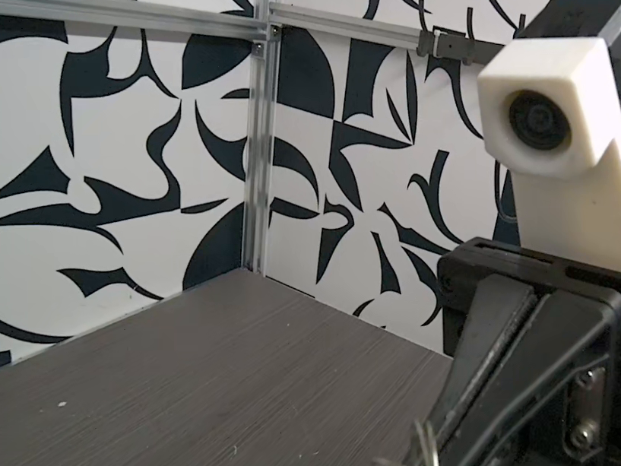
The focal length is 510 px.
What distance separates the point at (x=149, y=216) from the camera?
89.5 centimetres.
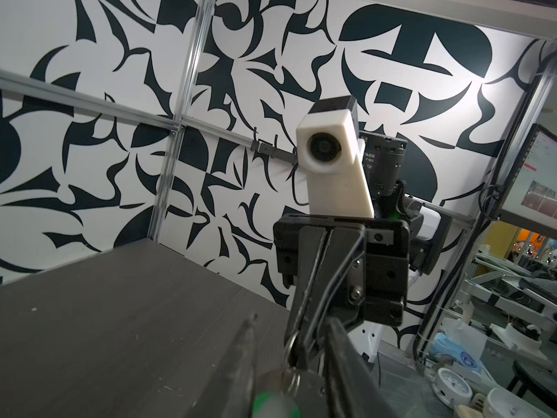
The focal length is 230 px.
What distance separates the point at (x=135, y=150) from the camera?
77.7 centimetres.
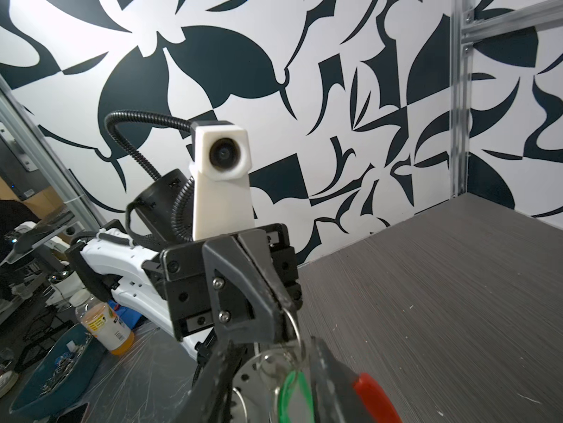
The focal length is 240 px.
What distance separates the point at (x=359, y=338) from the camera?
48.0 centimetres.
